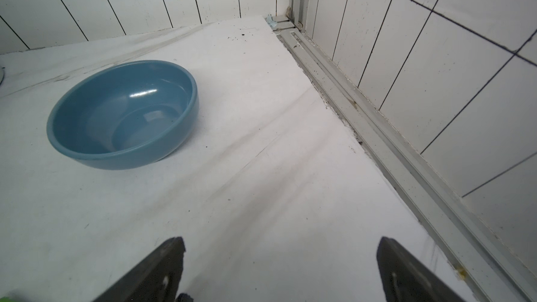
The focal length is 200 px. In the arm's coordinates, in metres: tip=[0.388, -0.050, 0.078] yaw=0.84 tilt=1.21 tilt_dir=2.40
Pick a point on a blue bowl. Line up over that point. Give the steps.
Blue bowl: at (123, 114)
Spot straight below the gripper: (279, 276)
Offset right in the picture ≈ -0.171 m
Offset up in the picture ≈ 0.132 m
Picture right, in the arm's axes = (cos(yaw), sin(yaw)) = (cos(0.84), sin(0.84)) = (0.667, 0.745)
Picture up, in the arm's axes = (-sin(yaw), cos(yaw)) = (-0.745, 0.667)
Move = offset right × picture right + offset up × picture up = -0.171 × (0.667, 0.745) + 0.132 × (-0.745, 0.667) = (-0.212, -0.039) m
Target = tip + move = (0.388, -0.050) + (-0.212, -0.039) = (0.176, -0.089) m
Distance to move = √((-0.212)² + (-0.039)²) = 0.216 m
Lined up before the move (within 0.02 m)? 0.216 ≥ 0.02, so no
